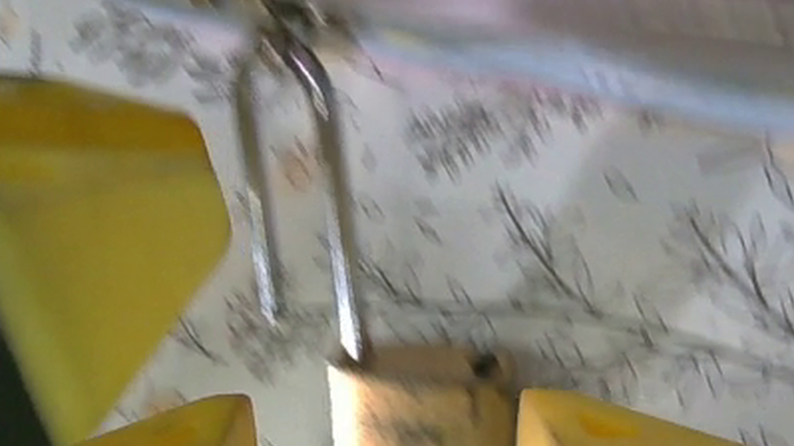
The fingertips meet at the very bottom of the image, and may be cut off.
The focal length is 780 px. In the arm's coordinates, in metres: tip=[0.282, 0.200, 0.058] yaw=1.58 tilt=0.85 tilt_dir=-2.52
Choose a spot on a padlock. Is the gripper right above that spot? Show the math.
Padlock: at (422, 413)
Going straight down, the gripper lands at: (497, 403)
Error right in the picture ≈ -0.012 m
Error up in the picture ≈ -0.001 m
Picture right, in the arm's axes = (cos(yaw), sin(yaw)) = (cos(1.58), sin(1.58)) = (-0.009, 1.000)
Picture up, in the arm's axes = (-sin(yaw), cos(yaw)) = (-1.000, -0.009)
Move = error right × picture right + error up × picture up = -0.012 × (-0.009, 1.000) + (-0.001) × (-1.000, -0.009) = (0.001, -0.012) m
Goal = tip + move = (0.282, 0.200) + (0.001, -0.012) = (0.283, 0.188) m
Distance to move = √(0.001² + (-0.012)²) = 0.012 m
Lined up (within 0.02 m)? 0.012 < 0.02, so yes
